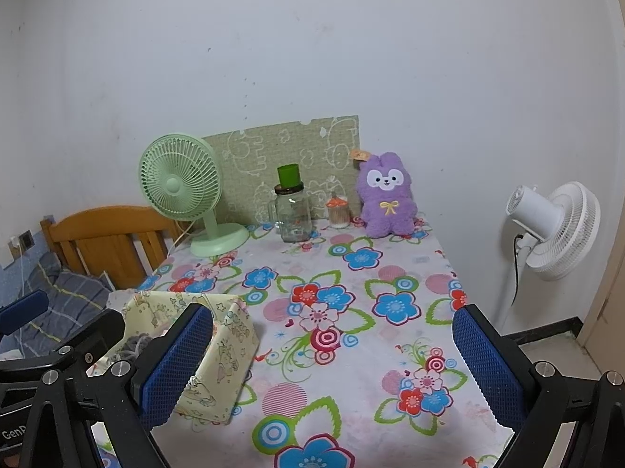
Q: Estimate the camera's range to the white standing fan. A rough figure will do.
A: 0.60 metres
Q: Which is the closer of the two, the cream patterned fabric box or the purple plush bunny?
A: the cream patterned fabric box
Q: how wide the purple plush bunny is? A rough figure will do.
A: 0.13 metres
